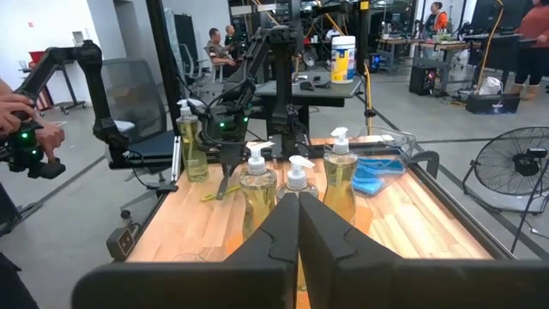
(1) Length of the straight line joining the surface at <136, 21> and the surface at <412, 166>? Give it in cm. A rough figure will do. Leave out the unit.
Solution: 627
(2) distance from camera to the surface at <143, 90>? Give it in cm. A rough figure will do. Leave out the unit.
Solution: 208
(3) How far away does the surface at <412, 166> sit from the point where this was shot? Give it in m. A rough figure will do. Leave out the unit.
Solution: 0.84
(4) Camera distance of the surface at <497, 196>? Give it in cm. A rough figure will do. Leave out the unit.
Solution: 209
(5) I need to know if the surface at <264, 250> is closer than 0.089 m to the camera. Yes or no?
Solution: yes
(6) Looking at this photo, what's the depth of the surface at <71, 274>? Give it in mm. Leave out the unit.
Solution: 1620
